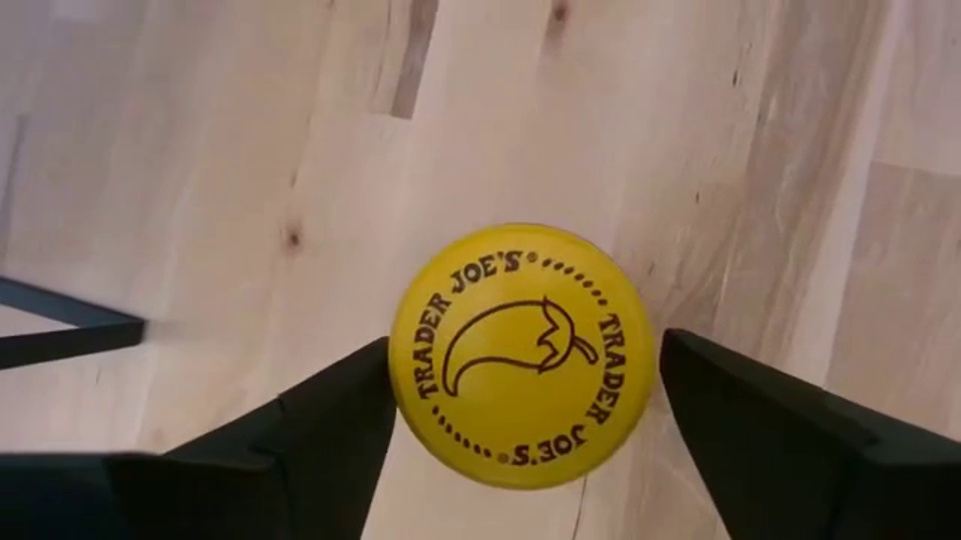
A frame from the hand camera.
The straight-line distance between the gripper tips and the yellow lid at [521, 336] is 0.029 metres.
